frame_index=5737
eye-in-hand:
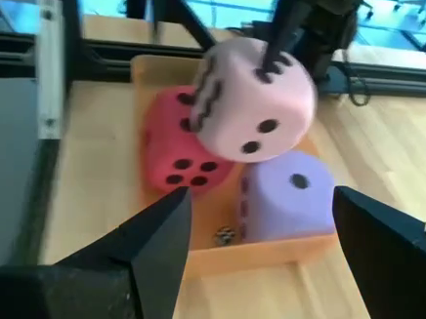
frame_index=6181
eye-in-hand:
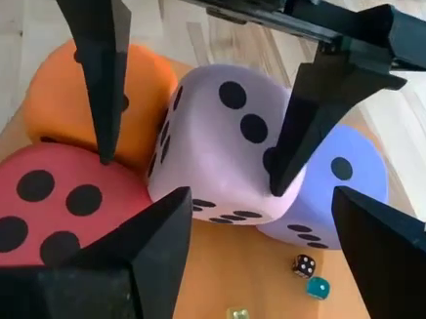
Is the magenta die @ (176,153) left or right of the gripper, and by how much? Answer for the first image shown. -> left: 2.5in
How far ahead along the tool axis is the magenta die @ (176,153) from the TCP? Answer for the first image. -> 6.0in
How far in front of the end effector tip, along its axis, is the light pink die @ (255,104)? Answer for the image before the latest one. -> 4.9in
